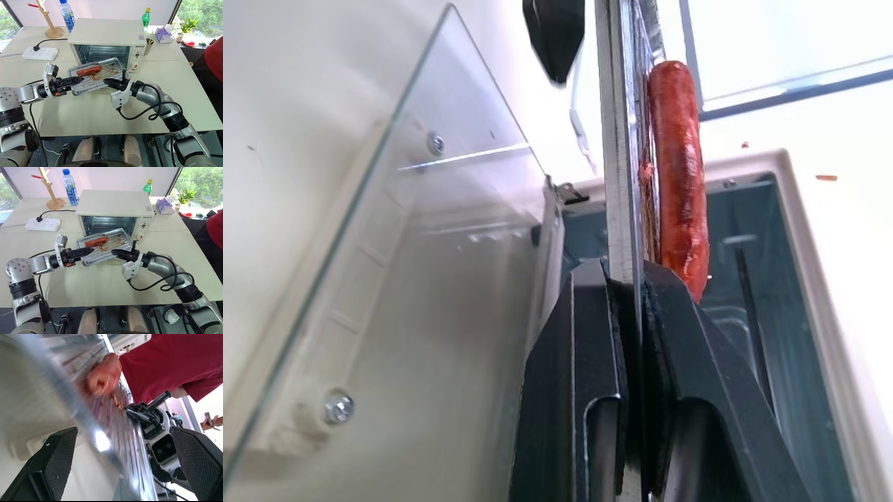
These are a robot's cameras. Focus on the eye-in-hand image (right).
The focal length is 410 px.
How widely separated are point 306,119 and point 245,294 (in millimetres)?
75

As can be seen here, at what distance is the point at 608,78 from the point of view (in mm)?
82

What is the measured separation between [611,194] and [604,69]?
0.027 metres

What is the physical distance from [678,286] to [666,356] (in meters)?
0.016

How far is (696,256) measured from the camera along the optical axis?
0.120 meters

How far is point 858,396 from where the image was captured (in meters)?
0.165

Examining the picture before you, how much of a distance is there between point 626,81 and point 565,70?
8.3cm

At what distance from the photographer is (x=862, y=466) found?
15.4cm

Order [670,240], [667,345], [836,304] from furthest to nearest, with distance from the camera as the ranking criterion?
[836,304] > [670,240] > [667,345]

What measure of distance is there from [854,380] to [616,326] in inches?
6.31

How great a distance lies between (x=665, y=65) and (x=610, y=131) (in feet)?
0.295

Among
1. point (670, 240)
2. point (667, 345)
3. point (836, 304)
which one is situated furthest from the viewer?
point (836, 304)

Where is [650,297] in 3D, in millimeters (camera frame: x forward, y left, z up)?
(69, -16, -8)

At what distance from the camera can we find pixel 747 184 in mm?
254

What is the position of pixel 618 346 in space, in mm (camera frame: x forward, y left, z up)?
(62, -10, -14)

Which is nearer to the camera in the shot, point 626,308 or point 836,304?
point 626,308

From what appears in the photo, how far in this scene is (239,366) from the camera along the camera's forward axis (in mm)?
126

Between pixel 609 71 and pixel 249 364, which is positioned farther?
pixel 249 364

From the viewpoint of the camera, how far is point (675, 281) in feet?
0.240

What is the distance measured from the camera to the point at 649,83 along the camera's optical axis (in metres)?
0.146

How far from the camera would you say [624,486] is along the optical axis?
0.218 feet

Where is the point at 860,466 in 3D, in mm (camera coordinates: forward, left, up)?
(154, -116, -81)
